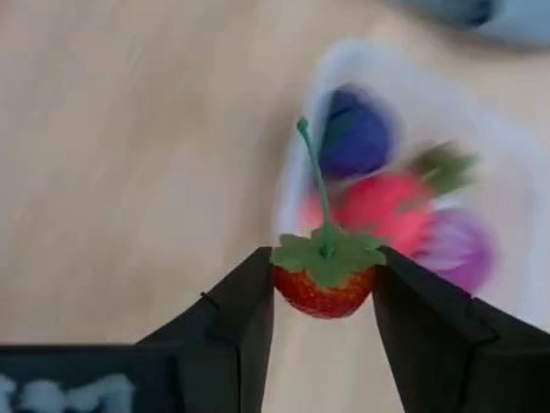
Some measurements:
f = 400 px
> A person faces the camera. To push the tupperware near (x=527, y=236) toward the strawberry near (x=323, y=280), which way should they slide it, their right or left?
right
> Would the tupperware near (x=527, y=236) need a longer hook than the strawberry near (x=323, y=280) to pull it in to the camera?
yes
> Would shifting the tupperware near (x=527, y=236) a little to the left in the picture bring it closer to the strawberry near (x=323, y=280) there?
yes
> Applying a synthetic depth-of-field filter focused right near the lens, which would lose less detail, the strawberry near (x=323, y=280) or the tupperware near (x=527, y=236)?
the strawberry
